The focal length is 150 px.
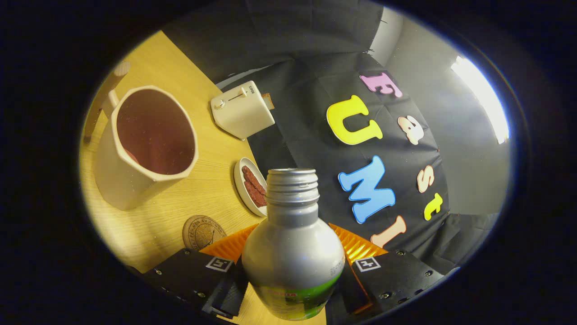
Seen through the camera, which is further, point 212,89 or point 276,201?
point 212,89

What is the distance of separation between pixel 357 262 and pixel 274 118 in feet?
2.54

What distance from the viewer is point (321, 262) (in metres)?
0.07

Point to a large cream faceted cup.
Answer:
(144, 149)

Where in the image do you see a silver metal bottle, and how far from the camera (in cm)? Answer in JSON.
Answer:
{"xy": [293, 243], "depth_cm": 7.4}

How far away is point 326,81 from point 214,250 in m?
1.01

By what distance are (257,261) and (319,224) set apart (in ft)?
0.16

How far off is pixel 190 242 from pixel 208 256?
0.379 ft

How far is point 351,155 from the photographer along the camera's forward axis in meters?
0.72

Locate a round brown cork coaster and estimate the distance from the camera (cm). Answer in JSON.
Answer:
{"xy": [203, 231], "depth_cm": 16.6}

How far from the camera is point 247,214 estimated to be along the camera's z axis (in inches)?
12.82

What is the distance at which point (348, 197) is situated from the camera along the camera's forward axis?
703 millimetres

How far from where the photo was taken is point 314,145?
0.72 meters

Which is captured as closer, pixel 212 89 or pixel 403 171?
pixel 212 89

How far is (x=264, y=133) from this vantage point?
0.72m

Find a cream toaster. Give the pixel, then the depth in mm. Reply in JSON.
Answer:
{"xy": [242, 110], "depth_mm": 365}

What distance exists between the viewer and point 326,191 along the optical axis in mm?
704

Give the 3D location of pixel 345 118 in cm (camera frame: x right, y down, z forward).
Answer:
(29.4, -31.5, 73.6)

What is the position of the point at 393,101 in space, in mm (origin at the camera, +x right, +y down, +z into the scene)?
(718, -545, 766)

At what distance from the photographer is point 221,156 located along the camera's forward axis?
35.7cm
